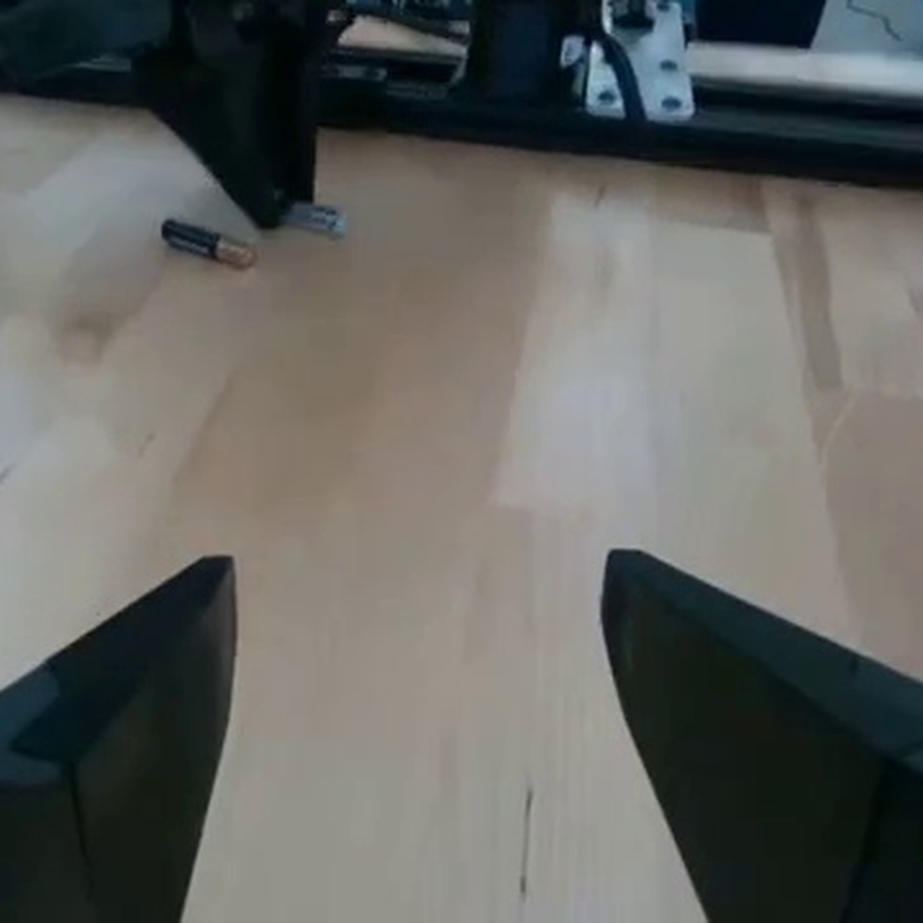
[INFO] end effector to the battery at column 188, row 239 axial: 252 millimetres.
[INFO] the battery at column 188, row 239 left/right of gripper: Left.
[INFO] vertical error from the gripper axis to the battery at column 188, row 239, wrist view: Up by 22 millimetres.
